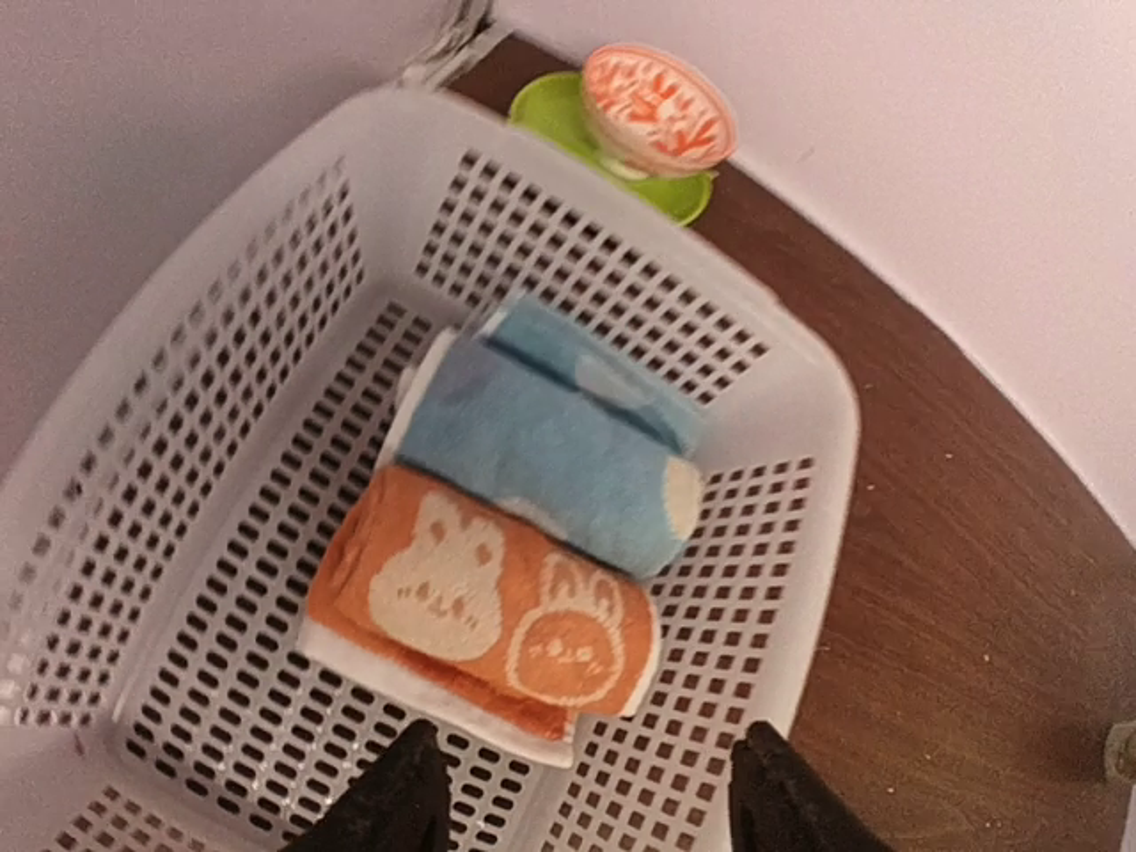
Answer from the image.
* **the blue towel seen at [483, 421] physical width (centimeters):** 5.6
